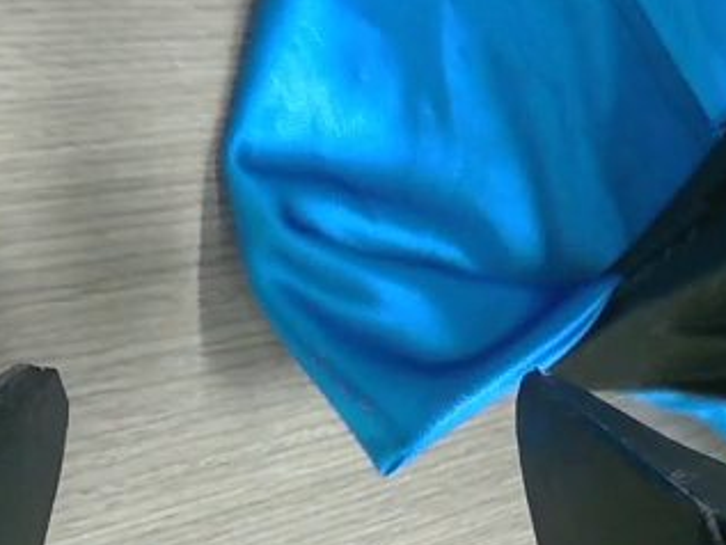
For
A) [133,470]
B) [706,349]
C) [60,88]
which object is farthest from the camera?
[706,349]

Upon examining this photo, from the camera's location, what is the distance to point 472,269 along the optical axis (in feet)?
0.732

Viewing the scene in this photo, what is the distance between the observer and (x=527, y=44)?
0.233 meters

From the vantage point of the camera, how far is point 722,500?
9.1cm

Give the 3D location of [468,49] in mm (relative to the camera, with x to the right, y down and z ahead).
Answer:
(25, -55, 223)

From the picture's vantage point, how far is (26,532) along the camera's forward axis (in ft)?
0.417

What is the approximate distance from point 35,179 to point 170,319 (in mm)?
42

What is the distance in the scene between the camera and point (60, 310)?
0.604ft

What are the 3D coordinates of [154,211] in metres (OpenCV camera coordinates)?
(-0.045, -0.013, 0.191)

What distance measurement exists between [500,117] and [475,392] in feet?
0.239

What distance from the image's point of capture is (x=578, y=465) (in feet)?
0.395

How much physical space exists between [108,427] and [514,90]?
0.423ft

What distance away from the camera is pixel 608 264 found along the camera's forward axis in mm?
246

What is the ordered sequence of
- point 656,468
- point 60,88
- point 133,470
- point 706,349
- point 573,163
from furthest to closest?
point 573,163 > point 706,349 > point 133,470 > point 60,88 > point 656,468

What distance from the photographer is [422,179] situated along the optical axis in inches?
8.53

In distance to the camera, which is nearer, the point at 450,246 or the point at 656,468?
the point at 656,468

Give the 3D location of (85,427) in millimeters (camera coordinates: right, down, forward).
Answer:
(-60, 33, 190)

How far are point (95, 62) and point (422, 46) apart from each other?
0.078m

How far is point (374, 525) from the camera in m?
0.236

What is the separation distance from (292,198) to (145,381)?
0.052m

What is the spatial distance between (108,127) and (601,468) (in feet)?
0.398

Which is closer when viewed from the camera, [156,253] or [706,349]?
[156,253]

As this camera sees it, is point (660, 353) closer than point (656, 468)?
No
